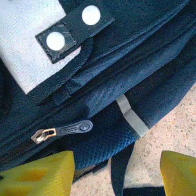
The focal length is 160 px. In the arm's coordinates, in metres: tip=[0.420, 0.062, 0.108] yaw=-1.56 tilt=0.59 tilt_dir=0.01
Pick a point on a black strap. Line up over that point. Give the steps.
Black strap: pixel (120, 171)
Spot straight below the gripper: (117, 147)
Error right in the image ≈ 0.004 m
Error up in the image ≈ -0.035 m
Image right, in the arm's axes = (cos(yaw), sin(yaw)) = (cos(-1.56), sin(-1.56)) = (0.011, -1.000)
Image up, in the arm's axes = (-sin(yaw), cos(yaw)) = (1.000, 0.011)
Move = error right × image right + error up × image up = 0.004 × (0.011, -1.000) + (-0.035) × (1.000, 0.011) = (-0.035, -0.004) m
Target = tip + move = (0.420, 0.062) + (-0.035, -0.004) = (0.385, 0.058) m
Distance to move = √((-0.035)² + (-0.004)²) = 0.035 m
Lined up before moving (within 0.02 m)? 0.035 ≥ 0.02, so no
